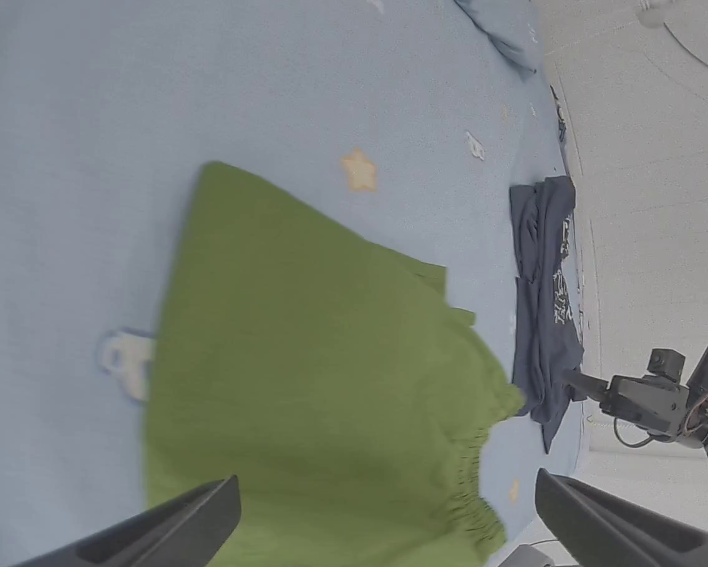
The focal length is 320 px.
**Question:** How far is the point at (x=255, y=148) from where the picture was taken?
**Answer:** About 20.2 cm.

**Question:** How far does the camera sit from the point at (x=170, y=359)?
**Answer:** About 13.6 cm.

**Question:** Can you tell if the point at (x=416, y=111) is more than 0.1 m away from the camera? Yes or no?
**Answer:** Yes.

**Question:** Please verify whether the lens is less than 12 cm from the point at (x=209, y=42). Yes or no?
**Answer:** No.

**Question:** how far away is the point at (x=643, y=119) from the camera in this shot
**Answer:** About 64.3 cm.

